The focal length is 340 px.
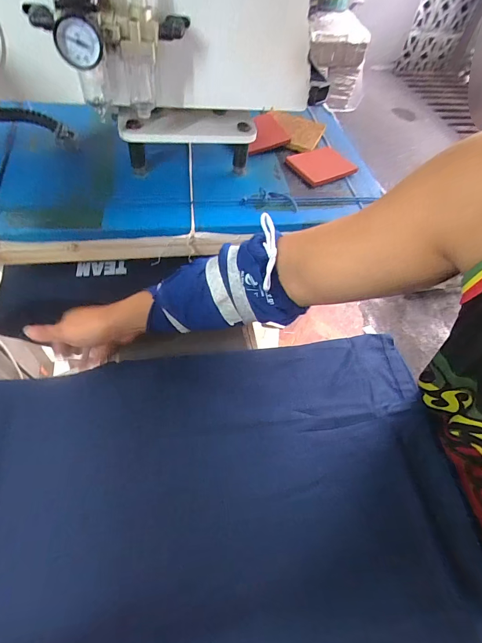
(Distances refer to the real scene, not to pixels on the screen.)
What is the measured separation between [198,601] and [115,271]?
446 millimetres

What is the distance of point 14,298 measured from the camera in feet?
1.675

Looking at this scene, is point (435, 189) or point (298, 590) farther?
point (298, 590)

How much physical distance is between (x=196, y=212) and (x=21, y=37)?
0.246m

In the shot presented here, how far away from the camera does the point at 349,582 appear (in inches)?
13.59

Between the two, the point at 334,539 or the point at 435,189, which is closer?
the point at 435,189

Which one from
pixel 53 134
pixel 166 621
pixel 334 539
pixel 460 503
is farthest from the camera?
pixel 53 134

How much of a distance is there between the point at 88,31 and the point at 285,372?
0.420m

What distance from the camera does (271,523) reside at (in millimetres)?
368

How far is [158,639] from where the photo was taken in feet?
1.001

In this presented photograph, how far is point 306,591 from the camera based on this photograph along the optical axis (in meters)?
0.338

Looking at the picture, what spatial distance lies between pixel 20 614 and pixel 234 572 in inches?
7.61

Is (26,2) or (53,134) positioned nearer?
(26,2)

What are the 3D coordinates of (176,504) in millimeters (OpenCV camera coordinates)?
(-68, 195, 365)

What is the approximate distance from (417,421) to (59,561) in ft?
1.471

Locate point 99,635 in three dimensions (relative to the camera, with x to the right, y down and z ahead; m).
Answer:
(-0.124, 0.276, 0.302)

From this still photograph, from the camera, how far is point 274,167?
0.553 m

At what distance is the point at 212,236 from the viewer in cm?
46.9

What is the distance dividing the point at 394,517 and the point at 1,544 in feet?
1.360

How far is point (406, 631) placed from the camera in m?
0.328

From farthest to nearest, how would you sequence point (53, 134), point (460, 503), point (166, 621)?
point (53, 134), point (460, 503), point (166, 621)

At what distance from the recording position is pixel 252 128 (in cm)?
49.3

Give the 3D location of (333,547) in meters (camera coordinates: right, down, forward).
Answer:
(0.098, 0.239, 0.363)
